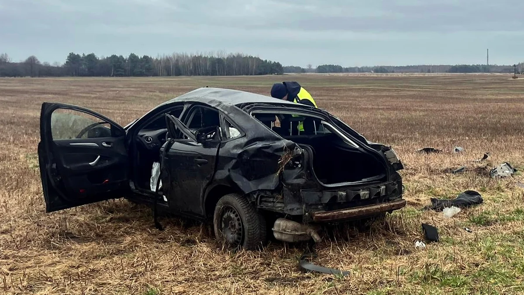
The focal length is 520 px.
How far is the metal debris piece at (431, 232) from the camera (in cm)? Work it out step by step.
Edges: (430, 224), (430, 241)
Physical size ~ 16.6 cm
Size in the image = 241 - 224 = 17 px
Depth = focal length * physical size / size in the image = 520 * 16.6 / 17 = 507.8 cm
